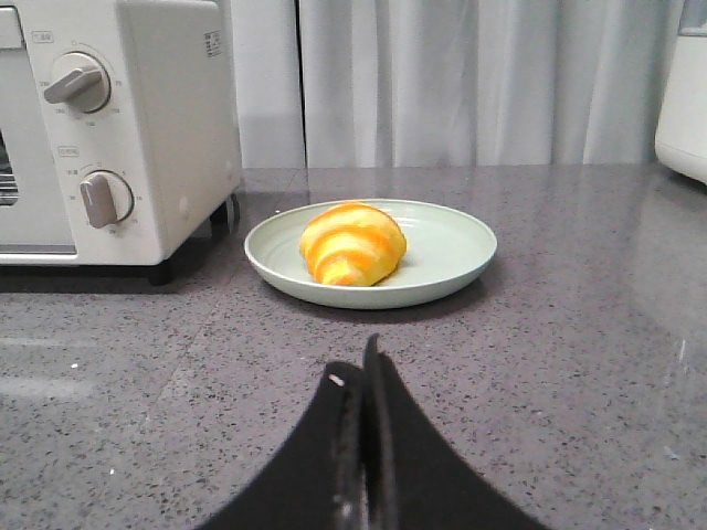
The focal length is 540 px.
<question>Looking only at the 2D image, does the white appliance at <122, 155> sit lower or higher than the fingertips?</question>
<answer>Higher</answer>
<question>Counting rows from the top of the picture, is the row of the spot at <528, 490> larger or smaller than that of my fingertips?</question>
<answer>Larger</answer>
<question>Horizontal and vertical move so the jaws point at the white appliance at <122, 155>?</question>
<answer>Left by 15.4 cm, up by 0.5 cm</answer>
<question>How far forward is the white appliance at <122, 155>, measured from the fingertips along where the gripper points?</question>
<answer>About 25.9 cm</answer>
